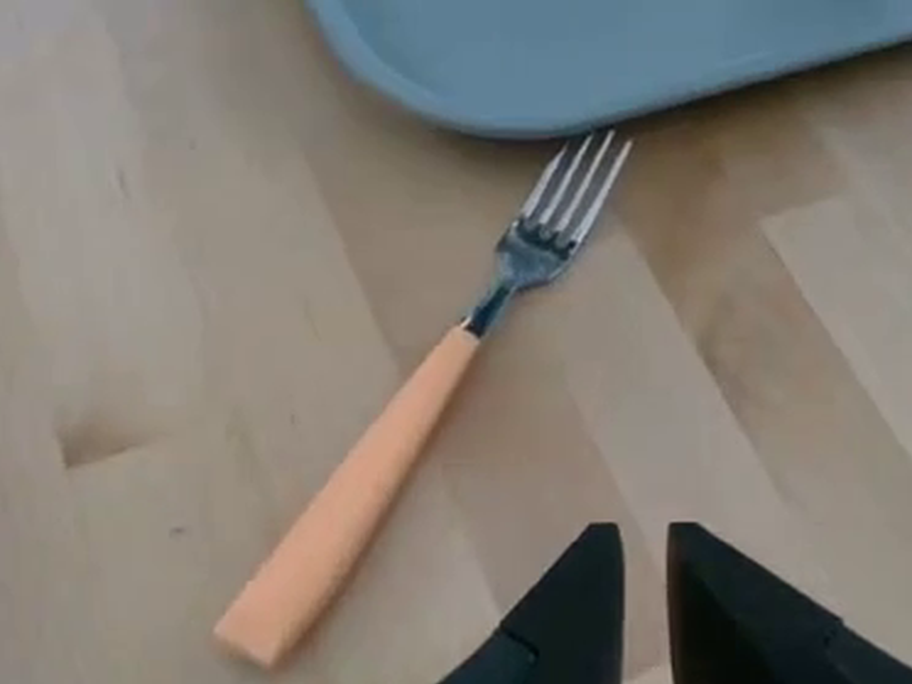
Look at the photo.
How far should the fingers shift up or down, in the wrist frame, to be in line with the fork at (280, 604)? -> Down: 54 mm
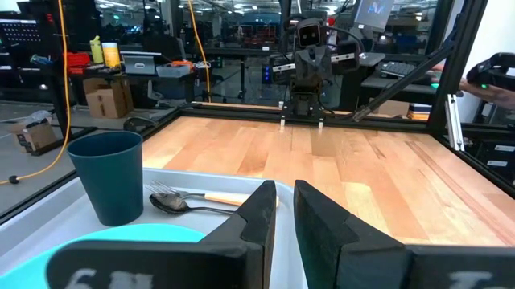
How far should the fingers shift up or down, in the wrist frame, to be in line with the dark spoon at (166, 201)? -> Down: 150 mm
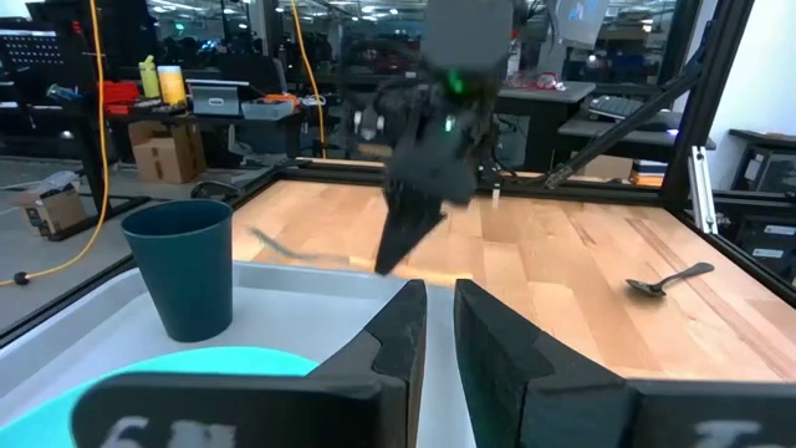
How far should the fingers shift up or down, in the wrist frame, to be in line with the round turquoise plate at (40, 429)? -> Down: 148 mm
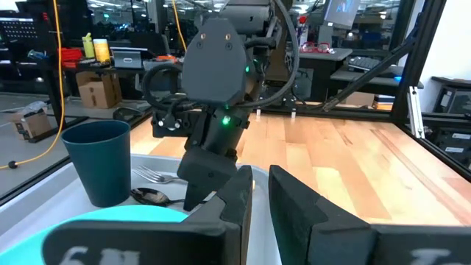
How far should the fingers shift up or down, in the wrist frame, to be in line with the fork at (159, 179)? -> Down: 159 mm
